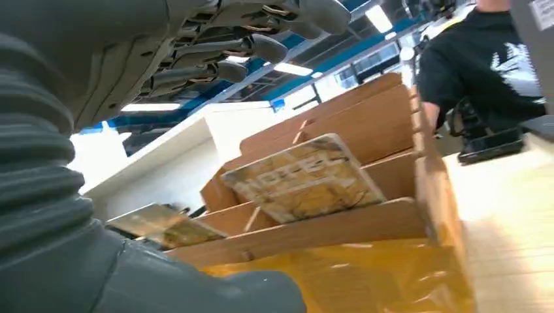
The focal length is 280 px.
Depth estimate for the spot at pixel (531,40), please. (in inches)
About 11.1 in.
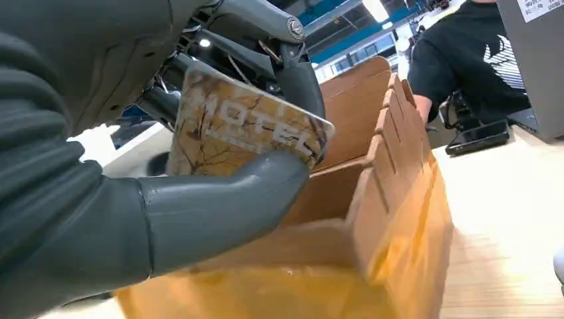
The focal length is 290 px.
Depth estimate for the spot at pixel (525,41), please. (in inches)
About 11.6 in.
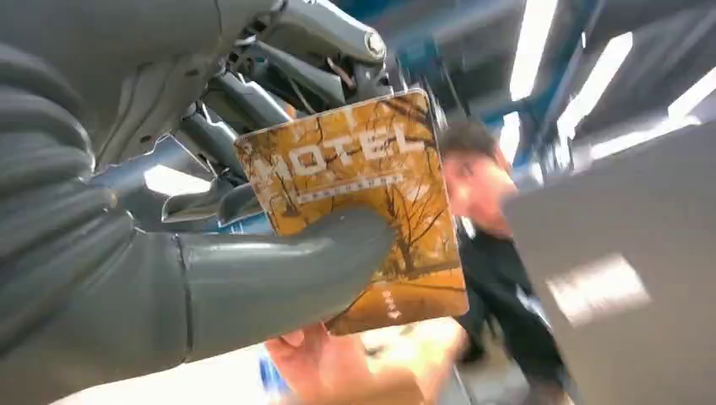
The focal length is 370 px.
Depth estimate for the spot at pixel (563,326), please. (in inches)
About 13.0 in.
